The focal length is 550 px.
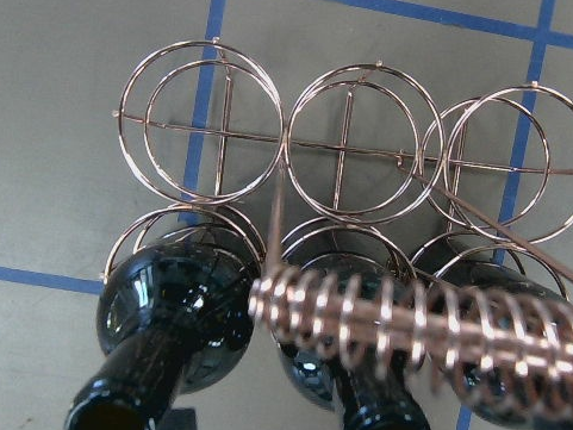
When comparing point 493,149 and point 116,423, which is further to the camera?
point 493,149

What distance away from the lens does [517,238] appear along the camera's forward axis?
37.8cm

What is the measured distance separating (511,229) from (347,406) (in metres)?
0.28

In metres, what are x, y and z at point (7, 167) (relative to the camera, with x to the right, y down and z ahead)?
(-0.200, -0.034, 0.410)

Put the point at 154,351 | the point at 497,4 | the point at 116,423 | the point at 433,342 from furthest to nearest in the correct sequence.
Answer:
1. the point at 497,4
2. the point at 154,351
3. the point at 116,423
4. the point at 433,342

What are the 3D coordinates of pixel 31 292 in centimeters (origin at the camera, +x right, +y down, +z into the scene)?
(-18.7, 5.7, 42.0)

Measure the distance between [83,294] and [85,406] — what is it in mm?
274

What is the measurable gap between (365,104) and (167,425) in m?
0.31

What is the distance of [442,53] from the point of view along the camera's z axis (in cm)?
39.8

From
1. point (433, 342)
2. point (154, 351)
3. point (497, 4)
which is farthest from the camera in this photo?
point (497, 4)

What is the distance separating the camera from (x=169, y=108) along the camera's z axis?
405 mm

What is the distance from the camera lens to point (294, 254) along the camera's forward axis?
0.40 meters

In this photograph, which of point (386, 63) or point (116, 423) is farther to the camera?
point (386, 63)

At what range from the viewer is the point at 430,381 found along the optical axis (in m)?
0.43

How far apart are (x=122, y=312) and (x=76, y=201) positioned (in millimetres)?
190

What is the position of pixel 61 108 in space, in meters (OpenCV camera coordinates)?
(-0.161, -0.076, 0.405)

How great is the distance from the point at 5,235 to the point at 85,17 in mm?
168

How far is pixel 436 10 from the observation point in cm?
39.5

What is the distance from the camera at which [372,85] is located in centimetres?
35.5

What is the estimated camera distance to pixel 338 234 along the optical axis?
408mm

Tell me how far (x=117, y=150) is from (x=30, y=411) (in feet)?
0.69

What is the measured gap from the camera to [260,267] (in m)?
0.30
